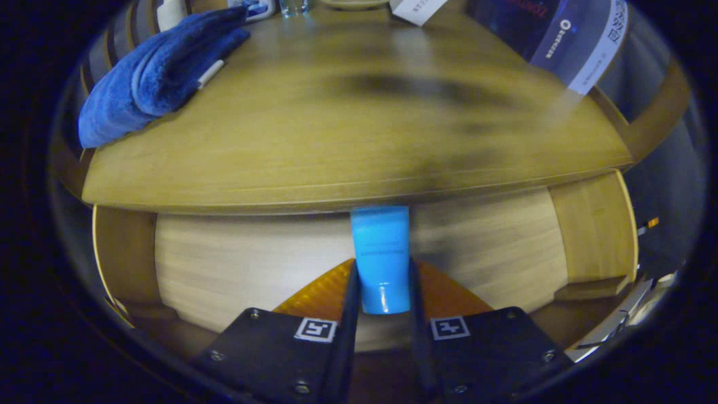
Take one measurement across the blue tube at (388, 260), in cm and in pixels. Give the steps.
True size ≈ 3.4 cm
Edge pixels: (355, 260), (409, 260)
Size in the image = 409 - 355 = 54 px
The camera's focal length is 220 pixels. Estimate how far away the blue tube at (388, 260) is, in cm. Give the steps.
Distance = focal length * true size / size in the image = 220 * 3.4 / 54 = 13.9 cm
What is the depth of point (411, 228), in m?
0.18
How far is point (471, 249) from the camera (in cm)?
17.9
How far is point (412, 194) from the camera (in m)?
0.08
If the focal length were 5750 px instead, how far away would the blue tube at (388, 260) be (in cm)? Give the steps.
Distance = focal length * true size / size in the image = 5750 * 3.4 / 54 = 362.0 cm
